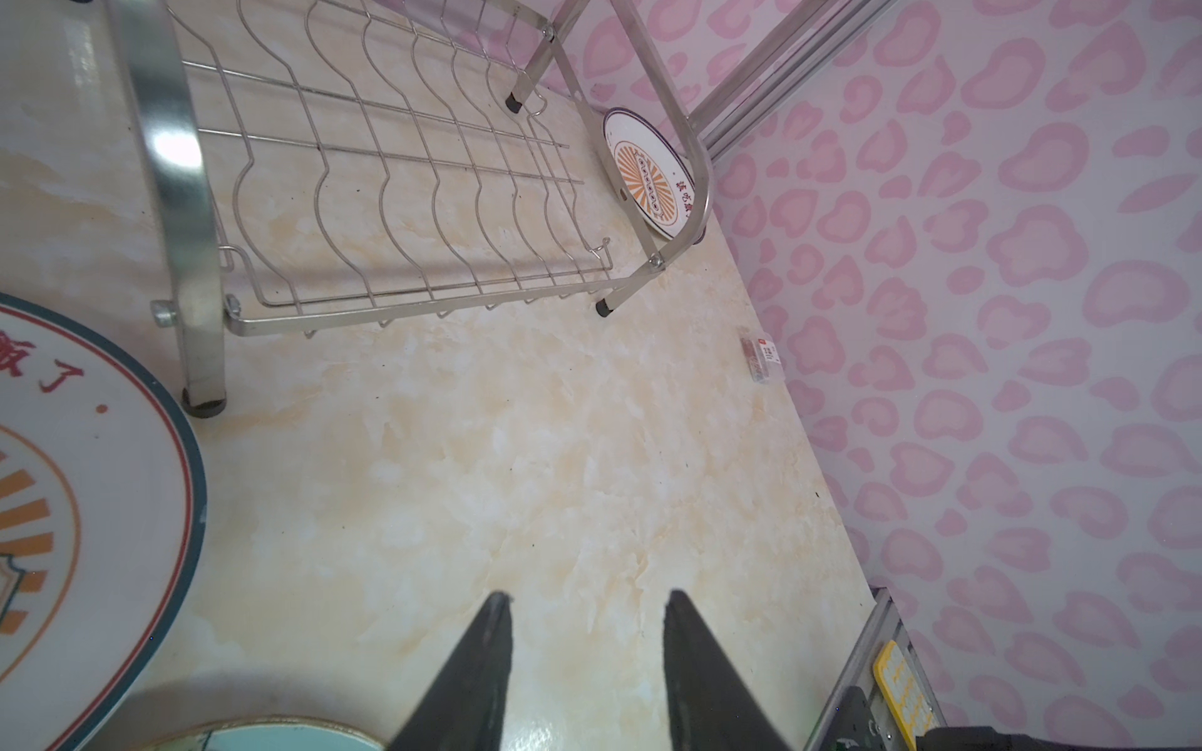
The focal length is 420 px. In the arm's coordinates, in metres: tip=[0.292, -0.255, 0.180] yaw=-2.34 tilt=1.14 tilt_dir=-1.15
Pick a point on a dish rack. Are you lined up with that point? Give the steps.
Dish rack: at (427, 217)
Where the gripper would land, going straight down: (360, 634)
Error right in the picture: about -0.018 m, ignoring height (the point only appears right of the landing spot because of the viewpoint)
Error up in the picture: about 0.261 m
Picture right, in the arm's axes = (cos(yaw), sin(yaw)) = (cos(-2.34), sin(-2.34)) = (-0.696, -0.718)
Picture up, in the arm's axes = (-sin(yaw), cos(yaw)) = (0.718, -0.696)
Move = error right * picture right + error up * picture up = -0.018 * (-0.696, -0.718) + 0.261 * (0.718, -0.696) = (0.200, -0.169) m
Goal = tip + move = (0.292, -0.255) + (0.200, -0.169) = (0.492, -0.424) m
Length of the move = sqrt(0.200^2 + (-0.169)^2) = 0.262 m
Lined up (within 0.02 m)? 0.262 >= 0.02, so no
